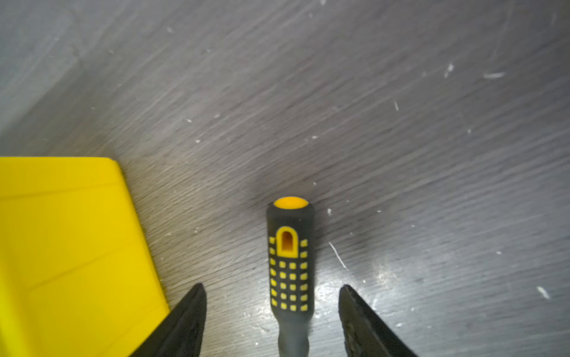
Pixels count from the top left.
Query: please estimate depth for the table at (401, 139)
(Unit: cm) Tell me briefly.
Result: Roughly 9.9cm from the viewpoint.
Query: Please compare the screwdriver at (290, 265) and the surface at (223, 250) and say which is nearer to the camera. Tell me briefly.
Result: Should be the screwdriver at (290, 265).
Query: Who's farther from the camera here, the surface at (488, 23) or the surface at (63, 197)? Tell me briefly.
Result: The surface at (63, 197) is more distant.
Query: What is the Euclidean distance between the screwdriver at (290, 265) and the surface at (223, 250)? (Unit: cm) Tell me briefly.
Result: Roughly 5.7cm.
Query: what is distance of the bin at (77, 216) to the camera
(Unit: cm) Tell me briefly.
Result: Maybe 11.5cm.
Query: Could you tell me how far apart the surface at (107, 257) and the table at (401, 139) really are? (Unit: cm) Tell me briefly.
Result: Somewhere around 18.0cm.
